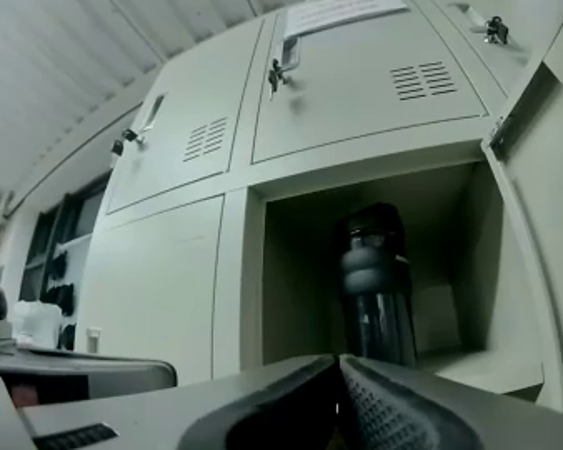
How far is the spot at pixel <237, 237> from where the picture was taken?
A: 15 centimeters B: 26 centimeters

B: 26 centimeters

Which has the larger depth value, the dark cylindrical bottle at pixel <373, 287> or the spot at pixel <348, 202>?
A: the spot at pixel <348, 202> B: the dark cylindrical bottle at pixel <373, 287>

A: the spot at pixel <348, 202>

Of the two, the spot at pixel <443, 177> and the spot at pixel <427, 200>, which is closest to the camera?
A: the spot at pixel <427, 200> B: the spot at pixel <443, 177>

B: the spot at pixel <443, 177>

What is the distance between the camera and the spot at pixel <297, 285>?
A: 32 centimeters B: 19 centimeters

A: 32 centimeters

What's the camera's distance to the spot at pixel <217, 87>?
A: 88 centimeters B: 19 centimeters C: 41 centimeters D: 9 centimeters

C: 41 centimeters

